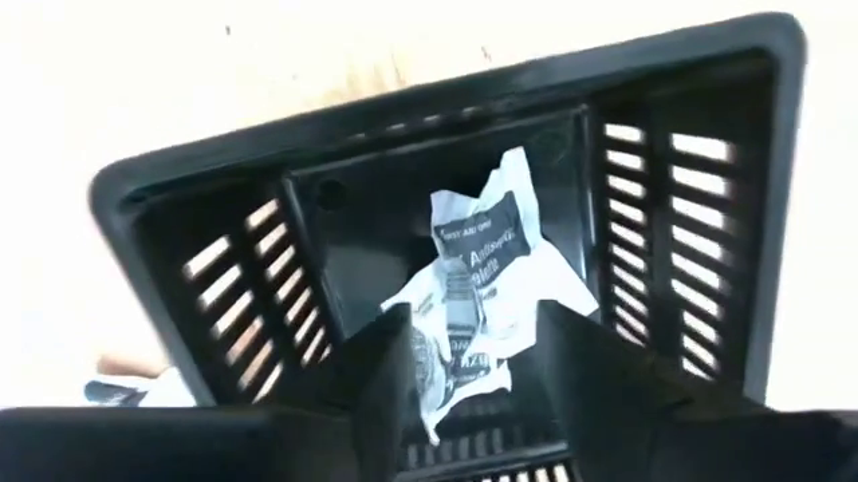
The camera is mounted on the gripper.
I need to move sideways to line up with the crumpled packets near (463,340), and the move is 1 millimetre left.
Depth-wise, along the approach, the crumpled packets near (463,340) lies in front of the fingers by 17 millimetres.
